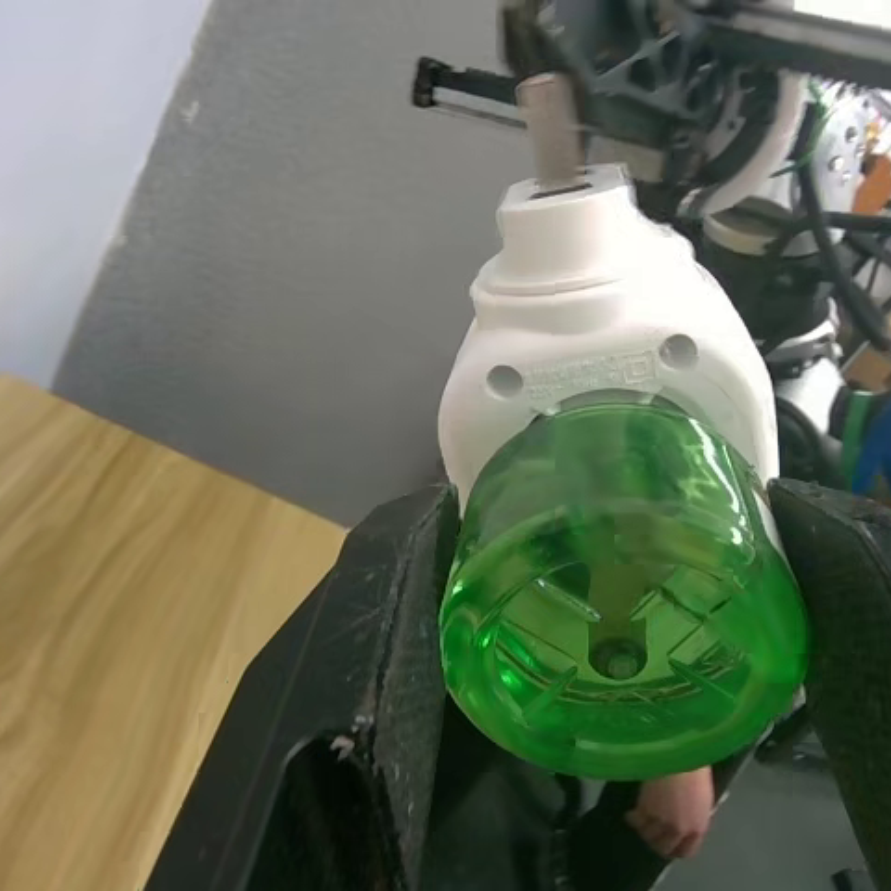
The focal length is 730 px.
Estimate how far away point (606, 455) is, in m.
0.090
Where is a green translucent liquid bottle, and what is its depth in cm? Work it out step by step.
Position in the image: (622, 622)
Edges: (549, 418), (668, 774)
Size in pixels = √((668 - 549)² + (774 - 418)²) = 375 px
True size ≈ 4.8 cm
Distance from the camera = focal length × true size / size in pixels = 730 × 4.8 / 375 = 9.3 cm
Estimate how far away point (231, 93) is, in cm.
60.5
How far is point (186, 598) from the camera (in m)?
0.432
